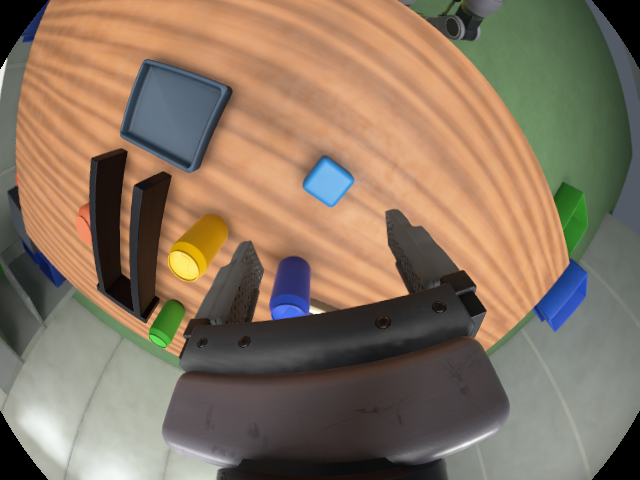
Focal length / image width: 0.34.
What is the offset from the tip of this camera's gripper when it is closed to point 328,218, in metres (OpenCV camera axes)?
(0.013, -0.036, 0.194)

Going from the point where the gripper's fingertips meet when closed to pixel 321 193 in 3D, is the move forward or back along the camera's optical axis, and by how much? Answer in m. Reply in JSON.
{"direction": "forward", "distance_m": 0.132}

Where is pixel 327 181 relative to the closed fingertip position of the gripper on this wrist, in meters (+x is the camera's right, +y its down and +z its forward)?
(0.009, -0.078, 0.124)

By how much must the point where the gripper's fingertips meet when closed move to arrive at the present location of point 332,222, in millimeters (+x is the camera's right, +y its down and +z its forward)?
(20, -30, 198)

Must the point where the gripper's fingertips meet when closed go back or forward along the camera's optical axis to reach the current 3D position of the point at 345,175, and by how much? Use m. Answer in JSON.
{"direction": "forward", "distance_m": 0.121}

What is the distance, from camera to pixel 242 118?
0.266 metres

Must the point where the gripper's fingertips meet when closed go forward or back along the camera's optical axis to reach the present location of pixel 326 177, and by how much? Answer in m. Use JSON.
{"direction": "forward", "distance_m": 0.121}

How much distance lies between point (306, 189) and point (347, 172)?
5.9cm

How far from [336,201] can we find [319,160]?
0.060 m

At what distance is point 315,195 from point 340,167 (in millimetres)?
50

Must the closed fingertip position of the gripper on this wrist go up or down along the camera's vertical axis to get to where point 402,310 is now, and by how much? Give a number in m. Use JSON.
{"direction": "down", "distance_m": 0.019}

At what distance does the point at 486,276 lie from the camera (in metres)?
0.427

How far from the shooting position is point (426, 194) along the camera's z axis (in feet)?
1.074

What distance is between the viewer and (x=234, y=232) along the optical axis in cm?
35.8

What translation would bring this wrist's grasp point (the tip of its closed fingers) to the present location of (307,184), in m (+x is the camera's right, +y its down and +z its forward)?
(-0.017, -0.075, 0.127)

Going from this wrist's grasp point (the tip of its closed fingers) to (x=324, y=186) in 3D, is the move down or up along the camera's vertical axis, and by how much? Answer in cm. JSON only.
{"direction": "up", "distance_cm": 7.2}

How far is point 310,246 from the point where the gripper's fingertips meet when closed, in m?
0.221

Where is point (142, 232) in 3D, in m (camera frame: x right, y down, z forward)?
(-0.293, -0.012, 0.277)

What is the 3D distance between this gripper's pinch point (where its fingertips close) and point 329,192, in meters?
0.147

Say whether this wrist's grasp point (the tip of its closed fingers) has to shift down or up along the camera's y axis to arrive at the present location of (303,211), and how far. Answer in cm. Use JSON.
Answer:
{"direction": "up", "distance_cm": 4.7}
